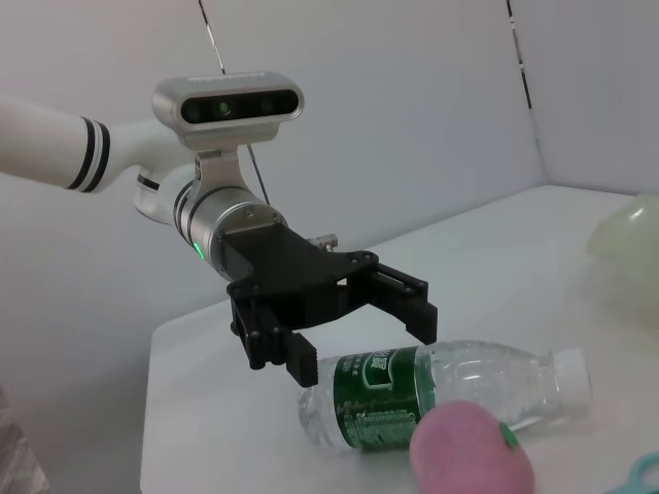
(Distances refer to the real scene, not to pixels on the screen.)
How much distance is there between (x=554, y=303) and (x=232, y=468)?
0.300 metres

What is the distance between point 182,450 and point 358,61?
1.821ft

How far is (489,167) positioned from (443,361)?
583mm

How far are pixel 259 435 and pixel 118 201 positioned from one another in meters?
0.453

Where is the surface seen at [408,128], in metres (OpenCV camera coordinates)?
(0.100, -0.168, 0.870)

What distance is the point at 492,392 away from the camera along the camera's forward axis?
0.373m

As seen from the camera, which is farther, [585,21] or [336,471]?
[585,21]

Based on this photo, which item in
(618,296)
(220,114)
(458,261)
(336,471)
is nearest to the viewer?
(220,114)

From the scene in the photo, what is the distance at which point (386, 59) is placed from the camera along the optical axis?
83.9 centimetres

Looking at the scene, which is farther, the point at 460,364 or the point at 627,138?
the point at 627,138

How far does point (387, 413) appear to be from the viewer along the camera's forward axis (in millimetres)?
372

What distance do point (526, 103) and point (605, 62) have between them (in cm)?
17.4

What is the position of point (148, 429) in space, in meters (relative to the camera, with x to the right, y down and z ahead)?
(-0.158, 0.153, 0.531)

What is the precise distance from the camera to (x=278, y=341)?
0.888 ft

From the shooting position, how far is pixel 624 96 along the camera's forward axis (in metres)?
0.721

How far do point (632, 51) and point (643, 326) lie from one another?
36.6cm

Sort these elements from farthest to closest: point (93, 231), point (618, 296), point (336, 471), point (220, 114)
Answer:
point (93, 231) → point (618, 296) → point (336, 471) → point (220, 114)

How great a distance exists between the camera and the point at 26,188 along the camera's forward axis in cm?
77.4

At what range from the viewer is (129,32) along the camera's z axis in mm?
762

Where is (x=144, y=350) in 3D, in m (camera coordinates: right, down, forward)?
(-0.258, 0.138, 0.846)

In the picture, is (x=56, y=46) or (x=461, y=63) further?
(x=461, y=63)

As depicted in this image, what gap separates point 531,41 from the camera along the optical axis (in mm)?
843

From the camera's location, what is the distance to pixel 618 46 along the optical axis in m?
0.701
